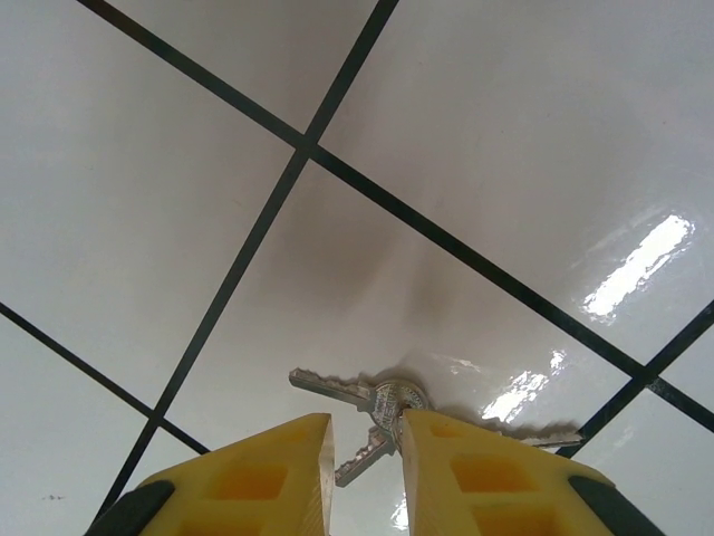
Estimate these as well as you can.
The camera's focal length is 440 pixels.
spatial distance the key at 335,389 to pixel 597,265: 7.5cm
pixel 160,227 → pixel 534,475 length: 10.9cm
range to pixel 597,265: 10.3cm
3D distance between pixel 94,338 and pixel 512,213: 13.0cm
est. distance pixel 237,84 to pixel 396,497: 12.3cm
